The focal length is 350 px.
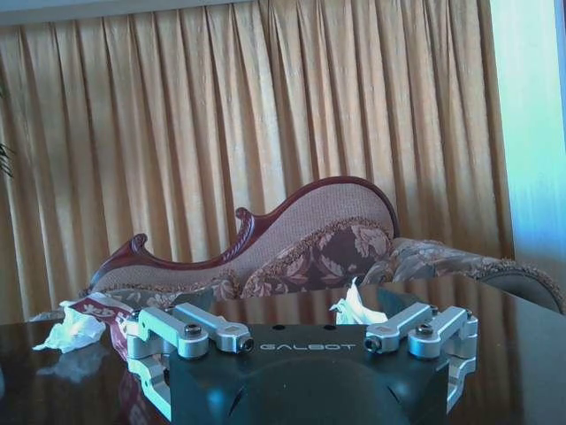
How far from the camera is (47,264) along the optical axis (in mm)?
2351

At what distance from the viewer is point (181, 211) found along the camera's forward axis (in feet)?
7.79

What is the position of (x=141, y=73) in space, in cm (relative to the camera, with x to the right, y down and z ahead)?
(-93.0, -95.6, 232.8)

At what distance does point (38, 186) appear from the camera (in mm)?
2341

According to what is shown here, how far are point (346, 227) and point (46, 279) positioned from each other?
2095 mm

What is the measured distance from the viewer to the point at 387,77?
2.37m

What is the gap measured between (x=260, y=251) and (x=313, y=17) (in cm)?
167.6

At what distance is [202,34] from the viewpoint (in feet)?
7.62

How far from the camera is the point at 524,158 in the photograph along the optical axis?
5.951ft

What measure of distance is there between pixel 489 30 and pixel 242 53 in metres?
1.68

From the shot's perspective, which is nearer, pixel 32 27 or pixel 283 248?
pixel 283 248

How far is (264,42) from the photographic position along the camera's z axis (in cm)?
231.5

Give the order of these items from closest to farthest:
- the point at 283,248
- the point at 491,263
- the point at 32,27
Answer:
the point at 491,263, the point at 283,248, the point at 32,27

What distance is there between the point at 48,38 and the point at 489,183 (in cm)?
315.1

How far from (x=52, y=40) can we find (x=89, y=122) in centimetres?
59.5

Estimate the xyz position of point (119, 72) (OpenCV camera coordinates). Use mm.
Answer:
(-1079, -967, 2323)

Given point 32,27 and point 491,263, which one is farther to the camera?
point 32,27

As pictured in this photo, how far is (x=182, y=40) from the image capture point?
2320 mm

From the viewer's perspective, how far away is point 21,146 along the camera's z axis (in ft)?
7.63

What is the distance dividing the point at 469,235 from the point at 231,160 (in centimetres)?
172.9

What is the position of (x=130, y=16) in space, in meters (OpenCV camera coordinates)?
(-1.000, -1.335, 2.304)

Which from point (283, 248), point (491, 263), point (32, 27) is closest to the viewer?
point (491, 263)

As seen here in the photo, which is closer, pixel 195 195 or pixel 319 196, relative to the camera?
pixel 319 196
